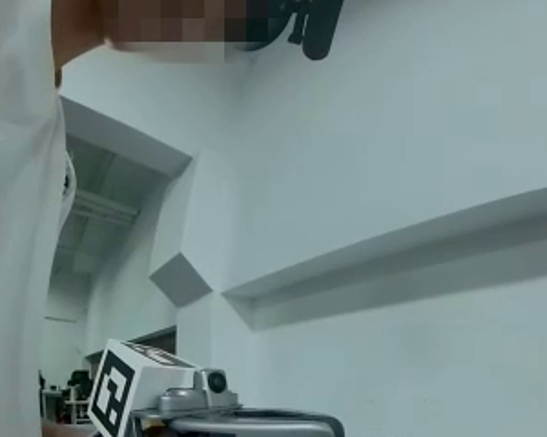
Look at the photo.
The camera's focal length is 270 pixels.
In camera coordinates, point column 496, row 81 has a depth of 632 millimetres.
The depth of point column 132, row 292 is 2672 millimetres.
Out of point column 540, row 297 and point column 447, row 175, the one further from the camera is point column 447, row 175.
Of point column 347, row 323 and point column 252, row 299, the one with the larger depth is point column 252, row 299.
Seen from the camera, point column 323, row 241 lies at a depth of 837 millimetres.
